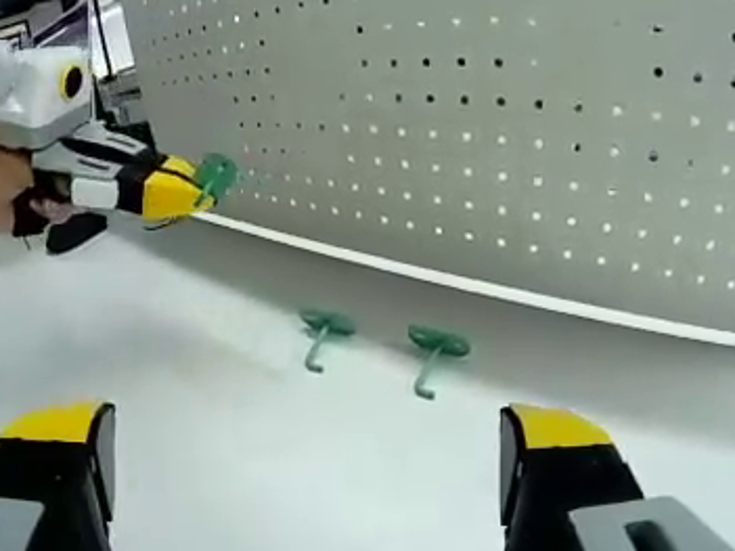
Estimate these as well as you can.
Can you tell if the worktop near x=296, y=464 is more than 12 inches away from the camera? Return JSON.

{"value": false}

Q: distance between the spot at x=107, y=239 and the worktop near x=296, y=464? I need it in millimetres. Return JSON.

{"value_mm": 440}

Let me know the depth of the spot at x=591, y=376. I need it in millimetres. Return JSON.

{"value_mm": 264}

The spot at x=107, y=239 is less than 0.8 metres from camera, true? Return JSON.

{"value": true}

